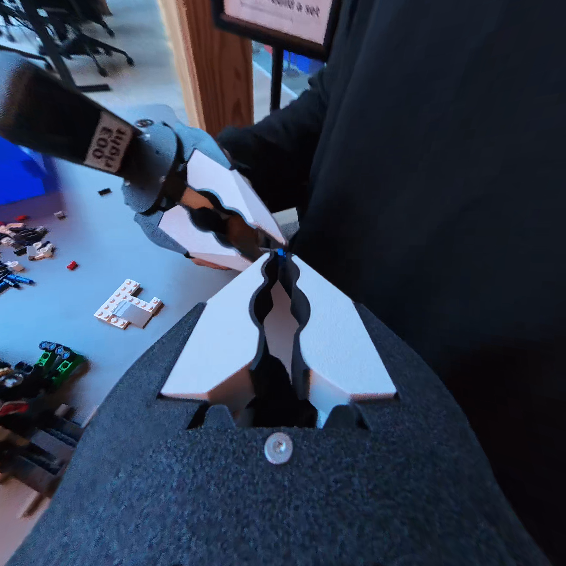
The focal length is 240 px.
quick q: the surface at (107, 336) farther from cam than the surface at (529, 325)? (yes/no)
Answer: Yes
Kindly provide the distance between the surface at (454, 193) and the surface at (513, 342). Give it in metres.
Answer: Approximately 0.099 meters
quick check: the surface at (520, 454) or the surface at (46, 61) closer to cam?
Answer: The surface at (520, 454)
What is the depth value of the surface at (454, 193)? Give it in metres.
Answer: Approximately 0.153 meters
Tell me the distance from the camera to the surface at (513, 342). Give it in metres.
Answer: Approximately 0.145 meters
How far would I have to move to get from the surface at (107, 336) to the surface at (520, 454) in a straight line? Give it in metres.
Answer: Approximately 0.357 meters
